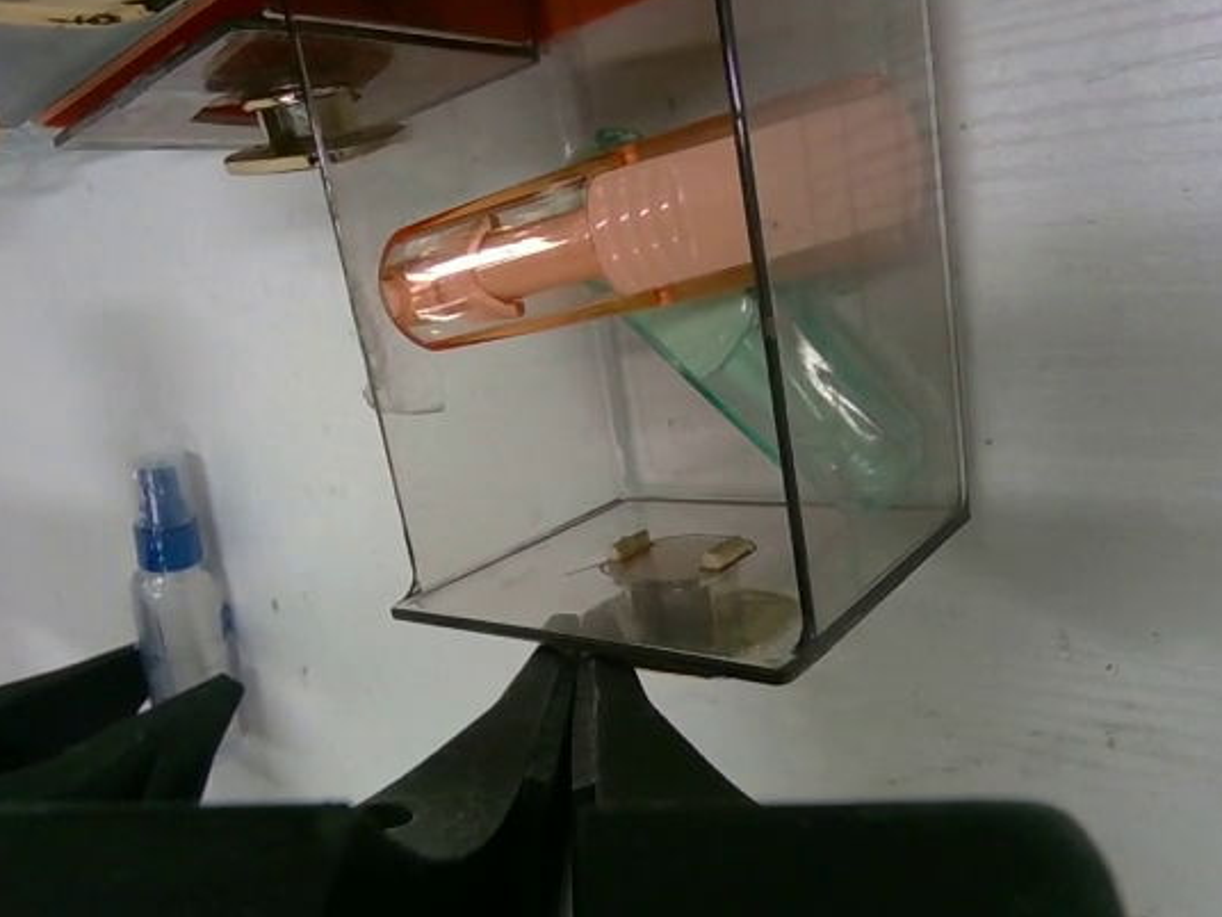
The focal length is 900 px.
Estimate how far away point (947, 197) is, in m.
0.145
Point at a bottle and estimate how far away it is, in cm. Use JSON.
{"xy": [185, 621], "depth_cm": 35.0}
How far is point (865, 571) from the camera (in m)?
0.125
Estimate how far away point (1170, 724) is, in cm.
14.7
